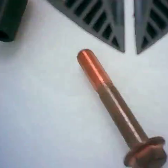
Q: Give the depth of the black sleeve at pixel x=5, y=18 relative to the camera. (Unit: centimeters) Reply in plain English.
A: Seen from the camera, the black sleeve at pixel x=5, y=18 lies at a depth of 12.7cm.
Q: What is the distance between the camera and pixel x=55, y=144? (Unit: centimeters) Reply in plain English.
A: From the viewpoint of this photo, pixel x=55, y=144 is 22.3cm away.
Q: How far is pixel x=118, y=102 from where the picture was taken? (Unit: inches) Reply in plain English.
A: Seen from the camera, pixel x=118, y=102 lies at a depth of 5.6in.
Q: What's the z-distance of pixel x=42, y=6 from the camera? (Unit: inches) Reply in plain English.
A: Looking through the camera, pixel x=42, y=6 is about 5.9in away.
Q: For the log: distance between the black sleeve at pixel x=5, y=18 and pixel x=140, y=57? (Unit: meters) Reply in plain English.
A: From the black sleeve at pixel x=5, y=18 to pixel x=140, y=57 it is 0.138m.
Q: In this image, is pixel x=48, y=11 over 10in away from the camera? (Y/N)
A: N
